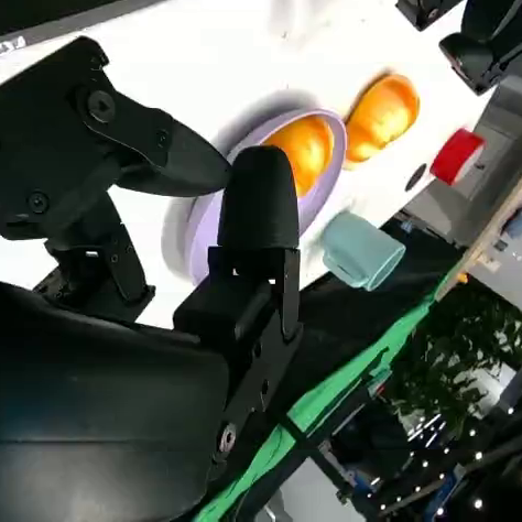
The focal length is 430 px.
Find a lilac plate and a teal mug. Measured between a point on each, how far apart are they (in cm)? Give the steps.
Lilac plate: at (203, 225), depth ≈ 34.8 cm
Teal mug: at (361, 254), depth ≈ 56.8 cm
Difference across the image ≈ 19.3 cm
Depth difference = 56.8 - 34.8 = 22.0 cm
Straight-line distance = √(difference across the image² + depth difference²) = √(19.3² + 22.0²) = 29.3 cm
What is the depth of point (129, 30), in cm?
21.1
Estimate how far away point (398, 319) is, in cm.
107.9
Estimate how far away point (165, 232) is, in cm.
33.5
